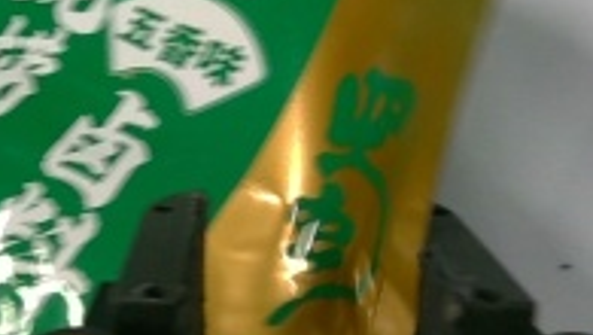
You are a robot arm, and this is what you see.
Distance (the spot at (551, 126), the pouch located at (86, 135)): 9.2 centimeters
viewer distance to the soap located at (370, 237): not in this picture
